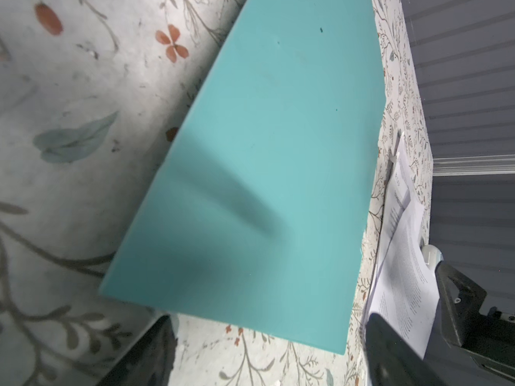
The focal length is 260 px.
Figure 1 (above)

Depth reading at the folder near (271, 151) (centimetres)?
13.5 centimeters

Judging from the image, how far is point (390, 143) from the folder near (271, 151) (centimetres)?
31.5 centimeters

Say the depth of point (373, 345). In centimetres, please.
8.8 centimeters

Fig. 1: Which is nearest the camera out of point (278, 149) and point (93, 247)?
Point (93, 247)

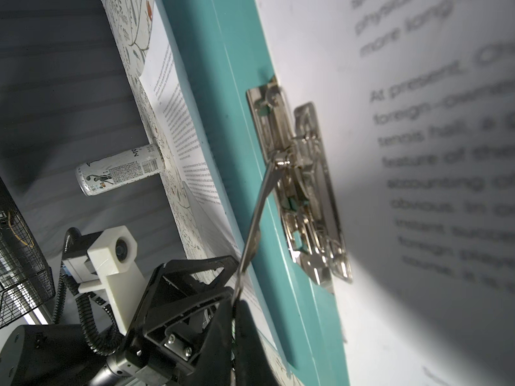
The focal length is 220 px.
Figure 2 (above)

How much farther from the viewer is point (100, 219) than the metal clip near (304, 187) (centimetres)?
43.1 centimeters

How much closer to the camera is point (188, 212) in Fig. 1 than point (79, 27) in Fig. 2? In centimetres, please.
32.3 centimeters

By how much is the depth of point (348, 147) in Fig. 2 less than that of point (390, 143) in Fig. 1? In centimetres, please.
30.9 centimeters

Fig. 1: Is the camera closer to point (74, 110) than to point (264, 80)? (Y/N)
Y

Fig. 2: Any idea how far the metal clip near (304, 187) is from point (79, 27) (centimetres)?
62.0 centimeters

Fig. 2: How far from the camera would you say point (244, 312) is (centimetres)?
8.4 centimeters

